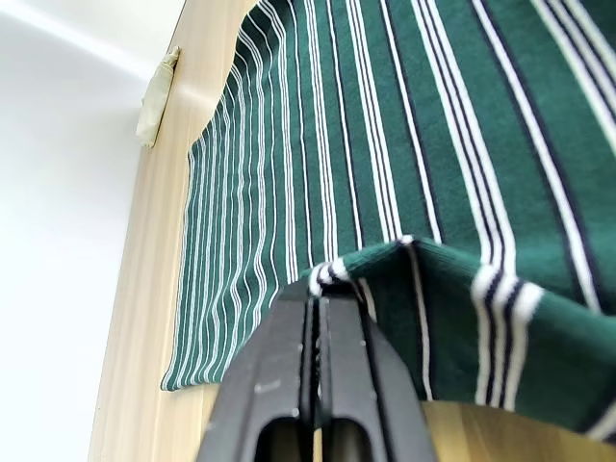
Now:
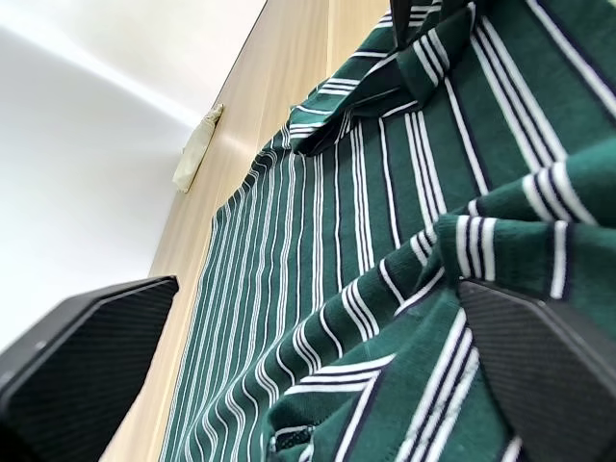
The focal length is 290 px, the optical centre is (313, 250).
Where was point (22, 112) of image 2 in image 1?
out of view
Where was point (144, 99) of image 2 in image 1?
[92, 53]
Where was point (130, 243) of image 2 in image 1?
[102, 205]
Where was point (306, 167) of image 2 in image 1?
[273, 85]
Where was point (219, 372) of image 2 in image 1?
[215, 278]
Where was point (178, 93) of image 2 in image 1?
[128, 44]
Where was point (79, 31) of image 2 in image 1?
out of view
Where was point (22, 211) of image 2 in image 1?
out of view
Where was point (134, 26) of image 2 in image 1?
out of view
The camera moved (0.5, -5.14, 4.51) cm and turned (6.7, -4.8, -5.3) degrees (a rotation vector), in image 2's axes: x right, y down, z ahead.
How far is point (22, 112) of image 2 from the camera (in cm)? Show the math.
Match in image 1: out of view, so can't triangulate
Depth ≈ 64.6 cm
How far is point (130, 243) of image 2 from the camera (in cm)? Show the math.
Match in image 1: (102, 205)
Lens distortion: small
With the camera's turn undone = (102, 205) rotated by (-6.7, 4.8, 5.3) degrees = (143, 224)
Parallax in y = 224 − 243 = -19 px
Pixels from centre = 224 − 250 = -26 px
Depth = (focal length × move down − pixels from centre × move ahead) ÷ parallax = (290 × (-5.14) − (-26) × 4.51) ÷ (-19) = (-1490.6 − (-117.26)) ÷ (-19) = -1373.34 ÷ (-19) = 72.3 cm
